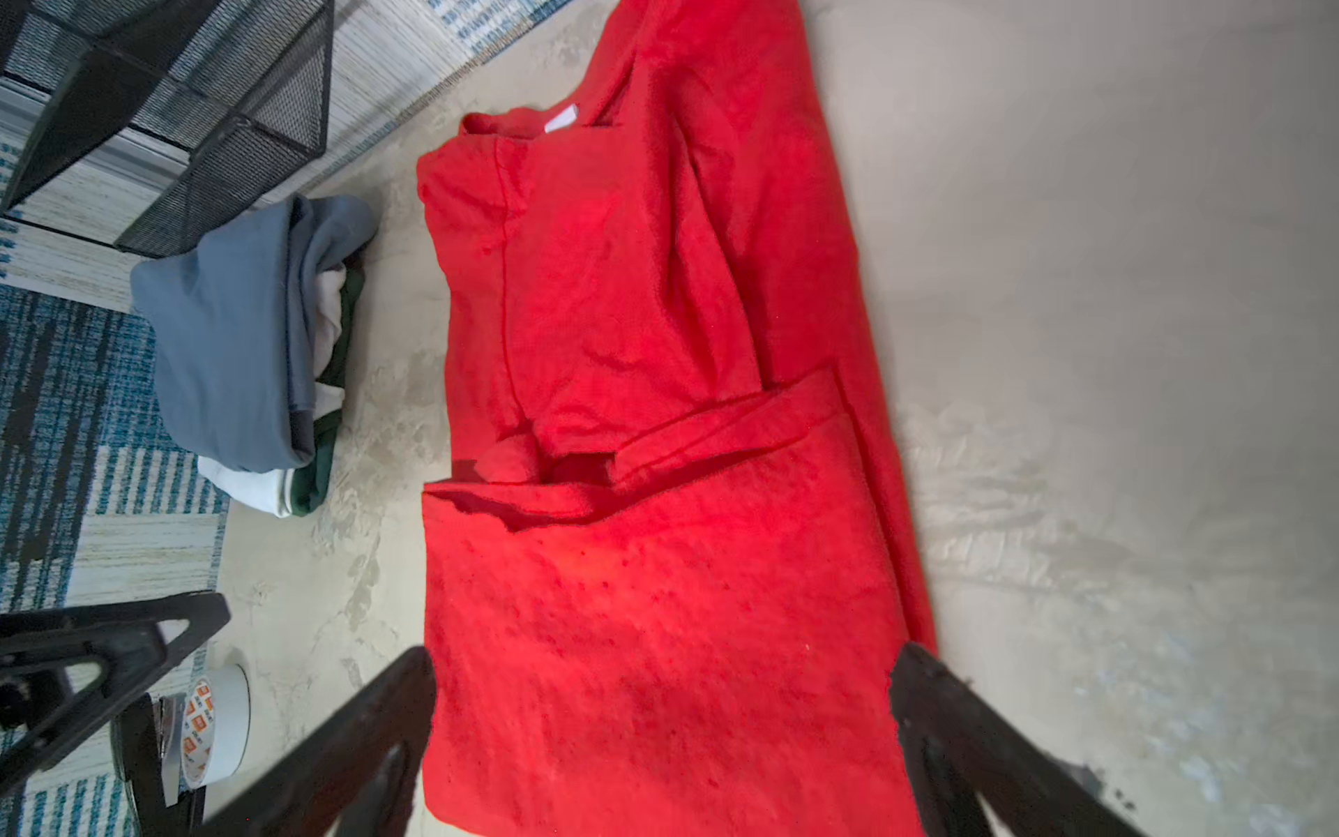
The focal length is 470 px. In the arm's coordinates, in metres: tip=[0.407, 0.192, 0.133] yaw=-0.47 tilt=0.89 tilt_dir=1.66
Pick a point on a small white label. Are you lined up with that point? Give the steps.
Small white label: pixel (561, 119)
Spot straight below the gripper: (806, 615)
Gap right in the image: about -0.134 m
Gap up in the image: about 0.276 m
Image right, in the arm's axes = (cos(yaw), sin(yaw)) = (cos(-0.47), sin(-0.47)) = (0.892, -0.453)
Image up, in the arm's axes = (-sin(yaw), cos(yaw)) = (0.453, 0.892)
Move = gap right * image right + gap up * image up = -0.134 * (0.892, -0.453) + 0.276 * (0.453, 0.892) = (0.006, 0.307) m
Target = tip + move = (0.407, 0.192) + (0.006, 0.307) = (0.413, 0.499) m
Length of the move = sqrt(0.006^2 + 0.307^2) = 0.307 m
Lined up (within 0.02 m)? 0.307 >= 0.02, so no
